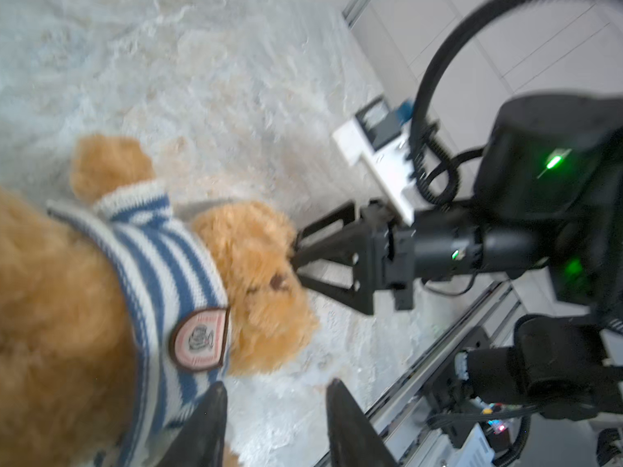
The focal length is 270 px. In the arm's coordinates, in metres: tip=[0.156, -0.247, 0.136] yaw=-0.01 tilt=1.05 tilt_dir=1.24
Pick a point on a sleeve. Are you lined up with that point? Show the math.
Sleeve: at (138, 203)
Going straight down, the gripper lands at: (176, 398)
Error right in the image ≈ -0.057 m
Error up in the image ≈ 0.093 m
Image right, in the arm's axes = (cos(yaw), sin(yaw)) = (cos(-0.01), sin(-0.01)) = (1.000, -0.010)
Image up, in the arm's axes = (-sin(yaw), cos(yaw)) = (0.010, 1.000)
Move = error right × image right + error up × image up = -0.057 × (1.000, -0.010) + 0.093 × (0.010, 1.000) = (-0.056, 0.094) m
Goal = tip + move = (0.156, -0.247) + (-0.056, 0.094) = (0.100, -0.153) m
Length of the move = √((-0.056)² + 0.094²) = 0.109 m
Lined up (within 0.02 m)? 0.109 ≥ 0.02, so no
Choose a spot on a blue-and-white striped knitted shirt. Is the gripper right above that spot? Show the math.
Blue-and-white striped knitted shirt: at (162, 261)
Going straight down, the gripper lands at: (176, 398)
Error right in the image ≈ -0.039 m
Error up in the image ≈ 0.058 m
Image right, in the arm's axes = (cos(yaw), sin(yaw)) = (cos(-0.01), sin(-0.01)) = (1.000, -0.010)
Image up, in the arm's axes = (-sin(yaw), cos(yaw)) = (0.010, 1.000)
Move = error right × image right + error up × image up = -0.039 × (1.000, -0.010) + 0.058 × (0.010, 1.000) = (-0.038, 0.058) m
Goal = tip + move = (0.156, -0.247) + (-0.038, 0.058) = (0.118, -0.189) m
Length of the move = √((-0.038)² + 0.058²) = 0.069 m
Lined up (within 0.02 m)? 0.069 ≥ 0.02, so no
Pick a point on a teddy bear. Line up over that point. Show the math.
Teddy bear: at (64, 300)
Going straight down, the gripper lands at: (176, 398)
Error right in the image ≈ -0.071 m
Error up in the image ≈ 0.030 m
Image right, in the arm's axes = (cos(yaw), sin(yaw)) = (cos(-0.01), sin(-0.01)) = (1.000, -0.010)
Image up, in the arm's axes = (-sin(yaw), cos(yaw)) = (0.010, 1.000)
Move = error right × image right + error up × image up = -0.071 × (1.000, -0.010) + 0.030 × (0.010, 1.000) = (-0.071, 0.031) m
Goal = tip + move = (0.156, -0.247) + (-0.071, 0.031) = (0.085, -0.216) m
Length of the move = √((-0.071)² + 0.031²) = 0.077 m
Already lined up (within 0.02 m)? 0.077 ≥ 0.02, so no
